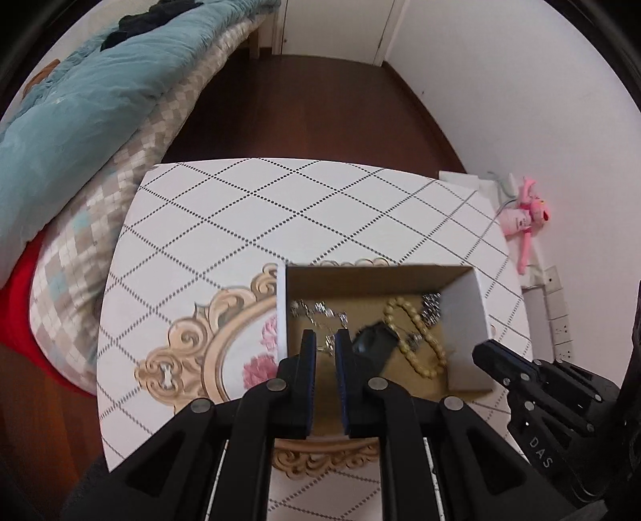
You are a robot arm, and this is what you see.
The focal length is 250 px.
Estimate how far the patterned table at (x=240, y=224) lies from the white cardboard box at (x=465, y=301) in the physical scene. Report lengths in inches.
9.7in.
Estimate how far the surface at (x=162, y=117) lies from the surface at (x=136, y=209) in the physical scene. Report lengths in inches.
9.3in.
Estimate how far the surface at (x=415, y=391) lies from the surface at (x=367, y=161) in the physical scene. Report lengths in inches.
38.3in.
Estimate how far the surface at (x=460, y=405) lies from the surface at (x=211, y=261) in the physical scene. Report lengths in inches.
9.5in.
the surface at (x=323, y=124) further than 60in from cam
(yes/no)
No.
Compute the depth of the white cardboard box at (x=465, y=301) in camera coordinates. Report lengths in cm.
21.0cm.
